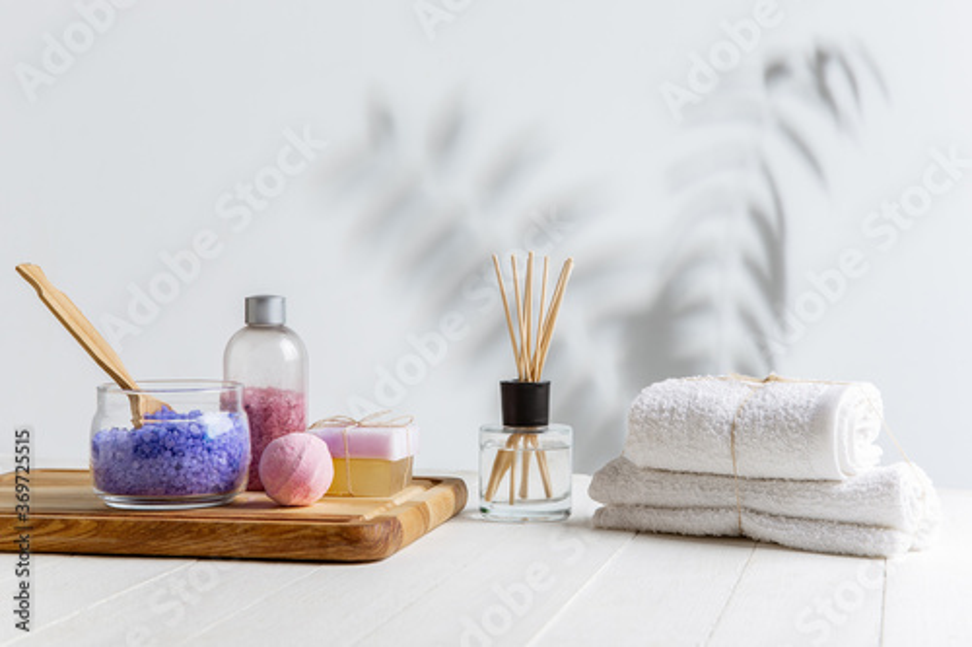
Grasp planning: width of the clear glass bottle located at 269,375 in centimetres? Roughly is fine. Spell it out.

six centimetres

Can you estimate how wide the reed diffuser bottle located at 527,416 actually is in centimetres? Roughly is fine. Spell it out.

seven centimetres

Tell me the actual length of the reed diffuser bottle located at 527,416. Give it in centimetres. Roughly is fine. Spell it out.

twenty centimetres

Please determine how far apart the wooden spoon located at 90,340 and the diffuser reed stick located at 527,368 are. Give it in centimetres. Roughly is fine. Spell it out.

thirty-three centimetres

